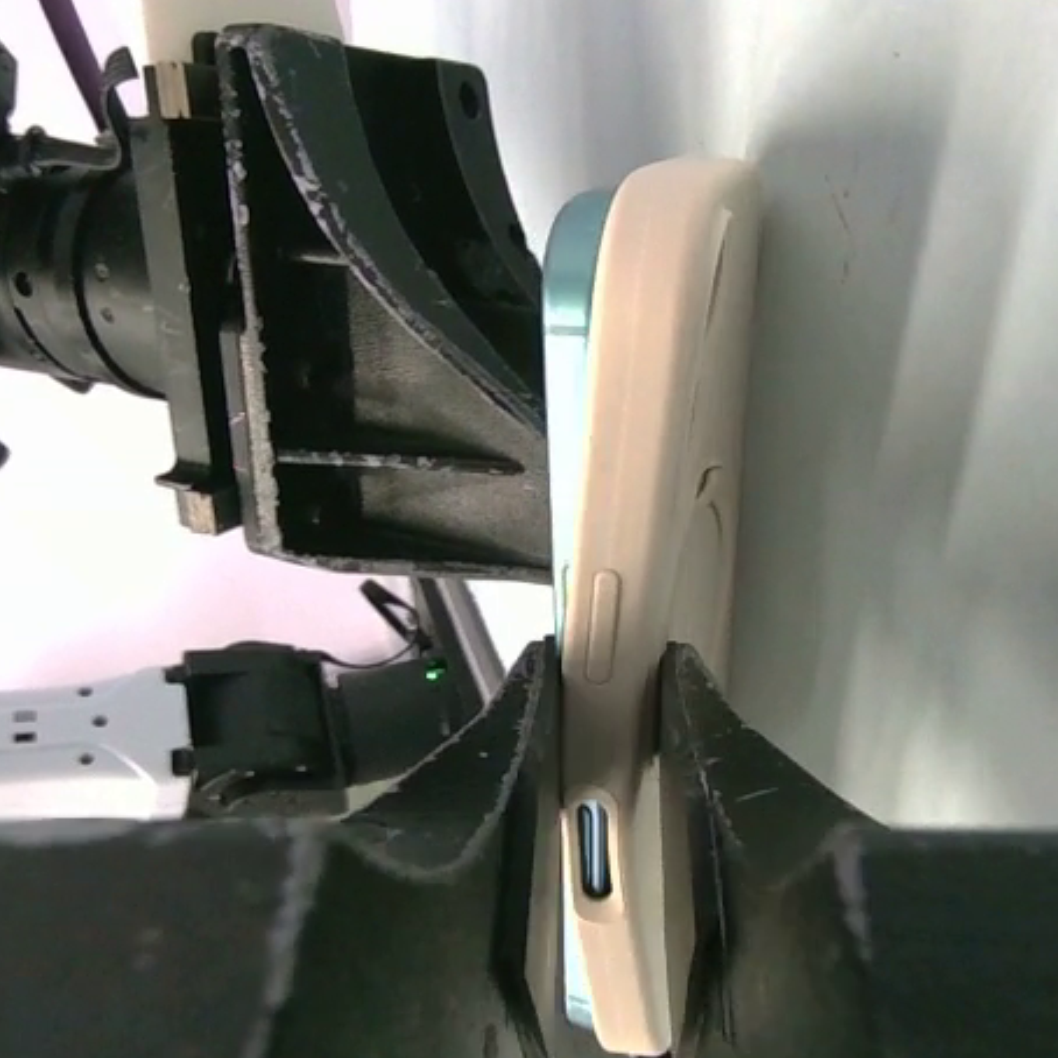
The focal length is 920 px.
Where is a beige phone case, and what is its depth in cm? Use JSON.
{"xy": [674, 269], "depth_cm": 12.3}
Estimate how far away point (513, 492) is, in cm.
18.3
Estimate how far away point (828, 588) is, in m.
0.162
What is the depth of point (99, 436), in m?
0.657
